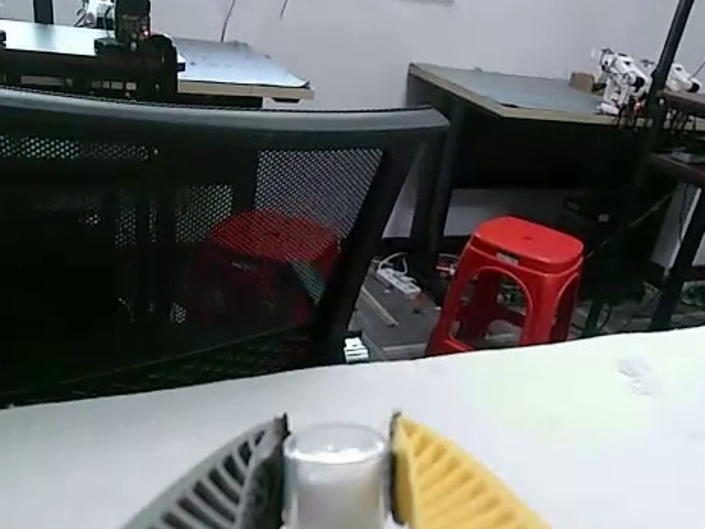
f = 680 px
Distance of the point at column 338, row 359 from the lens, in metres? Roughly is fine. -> Somewhere near 0.77 metres.
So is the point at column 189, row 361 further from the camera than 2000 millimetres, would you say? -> no
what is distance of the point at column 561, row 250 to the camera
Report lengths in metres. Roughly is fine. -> Maybe 1.82 metres.
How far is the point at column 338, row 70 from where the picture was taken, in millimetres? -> Approximately 2309 millimetres.
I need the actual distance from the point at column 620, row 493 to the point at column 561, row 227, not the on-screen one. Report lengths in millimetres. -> Just about 2308 millimetres.
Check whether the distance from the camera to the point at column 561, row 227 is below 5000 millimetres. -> yes
